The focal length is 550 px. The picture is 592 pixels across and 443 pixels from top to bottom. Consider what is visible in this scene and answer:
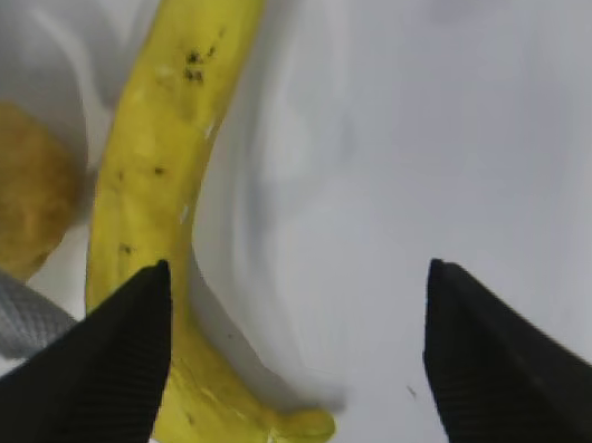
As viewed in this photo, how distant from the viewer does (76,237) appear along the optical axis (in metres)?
0.244

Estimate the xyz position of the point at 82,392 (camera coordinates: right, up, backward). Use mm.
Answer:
(-29, -23, -76)

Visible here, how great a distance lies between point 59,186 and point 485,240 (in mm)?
175

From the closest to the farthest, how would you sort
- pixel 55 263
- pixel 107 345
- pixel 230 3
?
pixel 107 345 < pixel 230 3 < pixel 55 263

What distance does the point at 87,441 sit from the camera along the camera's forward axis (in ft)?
0.258

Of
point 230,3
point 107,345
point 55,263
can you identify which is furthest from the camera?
point 55,263

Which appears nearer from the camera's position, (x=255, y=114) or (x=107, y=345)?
(x=107, y=345)

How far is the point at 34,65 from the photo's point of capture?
0.226 metres

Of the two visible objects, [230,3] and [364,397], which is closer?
[230,3]

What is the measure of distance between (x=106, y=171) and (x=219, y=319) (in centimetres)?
8.8

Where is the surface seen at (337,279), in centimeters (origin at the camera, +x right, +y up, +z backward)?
(1.8, -2.5, -24.3)

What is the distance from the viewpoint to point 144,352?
102 mm

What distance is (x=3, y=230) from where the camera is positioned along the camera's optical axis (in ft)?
0.618

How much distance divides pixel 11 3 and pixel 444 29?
175 millimetres

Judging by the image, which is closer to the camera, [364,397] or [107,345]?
[107,345]

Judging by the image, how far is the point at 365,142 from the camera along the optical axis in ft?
0.747

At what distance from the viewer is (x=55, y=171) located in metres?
0.213

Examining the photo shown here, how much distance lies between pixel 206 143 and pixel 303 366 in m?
0.114

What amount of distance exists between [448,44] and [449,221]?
0.073 metres

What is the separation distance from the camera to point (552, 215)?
0.756ft

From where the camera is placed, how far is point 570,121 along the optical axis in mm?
221

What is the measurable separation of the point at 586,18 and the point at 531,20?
21 millimetres

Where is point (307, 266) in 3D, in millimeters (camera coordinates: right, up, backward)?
(5, -20, -242)
